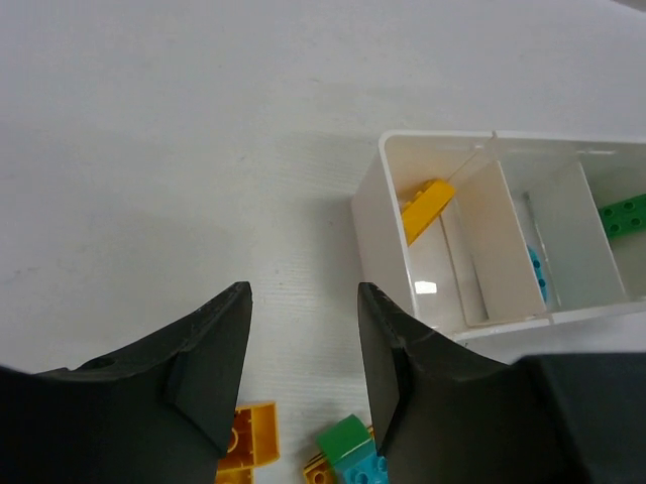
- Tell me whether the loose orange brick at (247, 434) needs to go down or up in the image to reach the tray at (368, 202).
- up
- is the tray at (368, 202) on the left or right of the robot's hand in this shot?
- right
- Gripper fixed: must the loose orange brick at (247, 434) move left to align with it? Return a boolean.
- false
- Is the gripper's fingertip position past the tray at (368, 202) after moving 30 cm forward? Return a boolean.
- true
